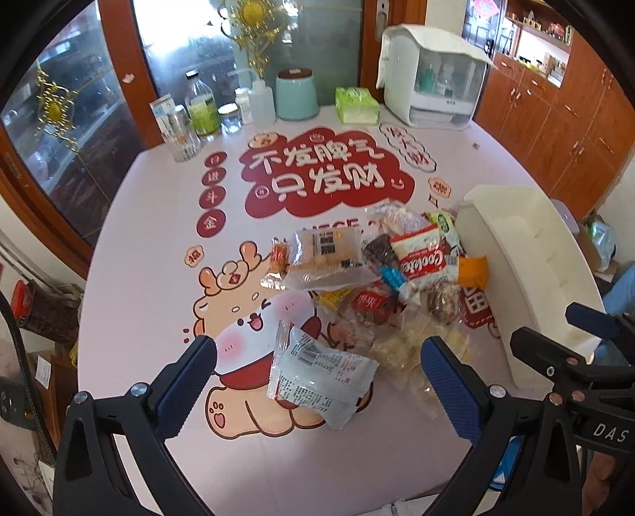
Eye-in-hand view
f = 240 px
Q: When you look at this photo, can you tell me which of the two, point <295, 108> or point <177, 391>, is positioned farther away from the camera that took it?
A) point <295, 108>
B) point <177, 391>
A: A
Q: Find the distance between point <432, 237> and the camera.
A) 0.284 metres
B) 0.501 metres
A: A
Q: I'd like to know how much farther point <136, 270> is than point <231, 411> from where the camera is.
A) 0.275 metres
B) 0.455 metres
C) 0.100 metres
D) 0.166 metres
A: C
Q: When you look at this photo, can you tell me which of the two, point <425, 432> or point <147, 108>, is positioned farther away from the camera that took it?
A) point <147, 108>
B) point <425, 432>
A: A
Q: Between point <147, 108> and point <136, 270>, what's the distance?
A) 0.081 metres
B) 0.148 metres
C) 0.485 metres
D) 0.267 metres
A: C
